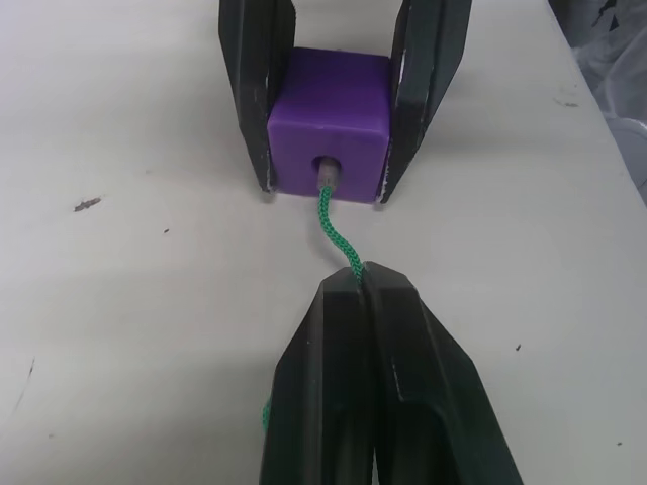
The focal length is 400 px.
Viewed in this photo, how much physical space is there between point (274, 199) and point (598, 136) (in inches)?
4.17

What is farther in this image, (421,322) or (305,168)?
(305,168)

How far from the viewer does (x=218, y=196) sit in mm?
113

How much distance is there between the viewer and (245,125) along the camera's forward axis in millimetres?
97

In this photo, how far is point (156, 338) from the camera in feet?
0.31

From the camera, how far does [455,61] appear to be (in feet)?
0.29

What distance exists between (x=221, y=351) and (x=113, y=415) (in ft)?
0.09

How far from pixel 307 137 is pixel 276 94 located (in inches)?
0.54

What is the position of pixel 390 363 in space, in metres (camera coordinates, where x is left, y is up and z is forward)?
(-0.010, -0.019, 0.063)

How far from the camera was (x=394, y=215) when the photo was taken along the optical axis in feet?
0.36

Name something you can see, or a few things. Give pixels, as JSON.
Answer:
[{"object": "lace", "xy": [339, 235]}]

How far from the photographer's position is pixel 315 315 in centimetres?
7.3

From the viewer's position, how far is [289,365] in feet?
0.22

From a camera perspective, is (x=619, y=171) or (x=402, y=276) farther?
(x=619, y=171)

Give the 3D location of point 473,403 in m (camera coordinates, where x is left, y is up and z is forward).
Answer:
(-0.023, -0.025, 0.060)

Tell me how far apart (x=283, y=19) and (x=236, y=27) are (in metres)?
0.01

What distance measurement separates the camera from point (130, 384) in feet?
0.29
